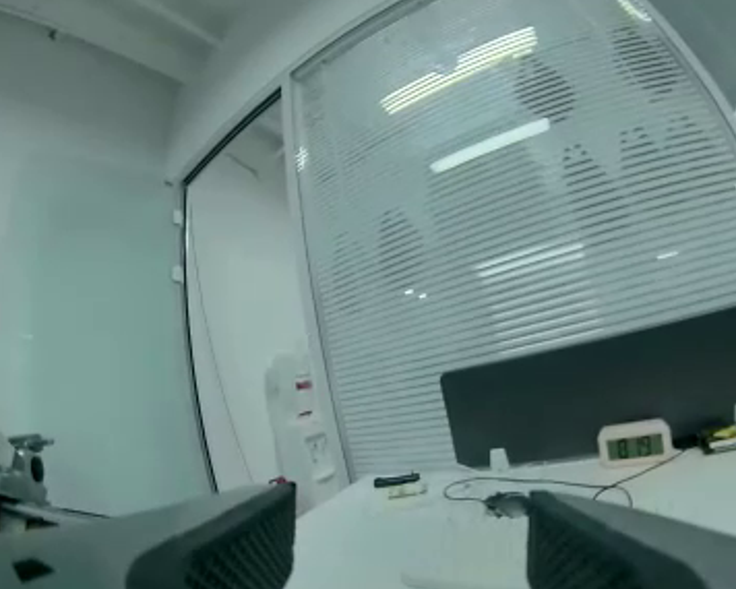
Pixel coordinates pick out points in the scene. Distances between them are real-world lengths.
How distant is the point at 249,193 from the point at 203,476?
87.78 inches

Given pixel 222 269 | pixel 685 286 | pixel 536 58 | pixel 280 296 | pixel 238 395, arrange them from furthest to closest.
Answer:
pixel 280 296, pixel 222 269, pixel 238 395, pixel 536 58, pixel 685 286

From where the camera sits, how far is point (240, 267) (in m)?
2.341

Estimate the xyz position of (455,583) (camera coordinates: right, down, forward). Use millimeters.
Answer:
(93, 333, 259)

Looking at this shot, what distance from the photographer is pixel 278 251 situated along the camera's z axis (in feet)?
8.782

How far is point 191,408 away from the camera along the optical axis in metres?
1.411

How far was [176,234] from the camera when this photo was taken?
1662 mm

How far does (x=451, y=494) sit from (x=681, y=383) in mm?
526

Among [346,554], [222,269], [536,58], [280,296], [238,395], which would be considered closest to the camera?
[346,554]

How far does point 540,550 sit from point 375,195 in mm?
981

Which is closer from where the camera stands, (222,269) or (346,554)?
(346,554)

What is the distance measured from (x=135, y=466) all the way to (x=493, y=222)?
170.1 cm

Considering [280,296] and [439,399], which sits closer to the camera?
[439,399]

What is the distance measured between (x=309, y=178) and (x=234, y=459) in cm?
165.9

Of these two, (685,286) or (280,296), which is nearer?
(685,286)

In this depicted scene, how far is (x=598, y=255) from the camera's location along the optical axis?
59.5cm

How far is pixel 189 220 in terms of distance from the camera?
1747 millimetres

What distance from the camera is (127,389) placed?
4.045ft

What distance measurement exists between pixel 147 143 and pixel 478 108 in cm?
218.0

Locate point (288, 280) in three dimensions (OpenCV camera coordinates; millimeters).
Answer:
(-674, -128, 2650)

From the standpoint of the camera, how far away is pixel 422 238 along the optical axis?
0.854 m

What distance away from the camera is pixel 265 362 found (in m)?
2.202

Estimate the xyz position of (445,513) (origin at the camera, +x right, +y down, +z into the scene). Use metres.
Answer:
(0.134, 0.400, 0.472)
